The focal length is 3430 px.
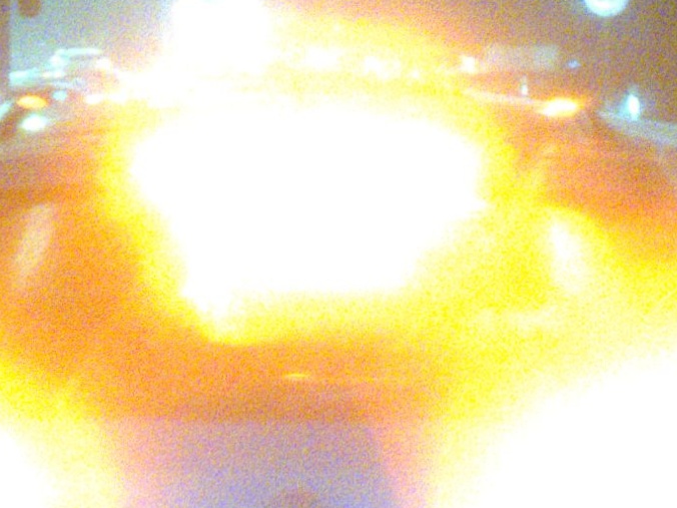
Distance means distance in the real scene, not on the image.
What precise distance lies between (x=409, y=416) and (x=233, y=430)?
24cm

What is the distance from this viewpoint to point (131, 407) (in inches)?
188

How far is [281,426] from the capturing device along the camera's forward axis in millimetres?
4771

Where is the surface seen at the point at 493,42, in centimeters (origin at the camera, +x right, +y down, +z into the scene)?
(22, -30, 481)

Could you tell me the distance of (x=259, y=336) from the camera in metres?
4.80

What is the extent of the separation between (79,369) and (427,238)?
0.55m

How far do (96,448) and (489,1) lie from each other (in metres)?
0.82

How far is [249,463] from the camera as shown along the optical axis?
472 cm

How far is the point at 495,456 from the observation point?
4.74 meters

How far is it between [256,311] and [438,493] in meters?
0.36

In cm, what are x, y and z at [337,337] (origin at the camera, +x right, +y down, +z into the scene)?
(0, 11, 479)

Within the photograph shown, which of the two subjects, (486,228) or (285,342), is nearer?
(285,342)

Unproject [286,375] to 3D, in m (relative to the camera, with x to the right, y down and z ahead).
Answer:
(-0.07, 0.17, 4.83)

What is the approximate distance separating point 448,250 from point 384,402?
280mm

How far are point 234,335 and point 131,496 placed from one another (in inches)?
10.5

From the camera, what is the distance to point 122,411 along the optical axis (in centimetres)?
475

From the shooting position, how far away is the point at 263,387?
191 inches

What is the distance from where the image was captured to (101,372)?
4766mm

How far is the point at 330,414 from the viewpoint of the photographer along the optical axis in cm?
477
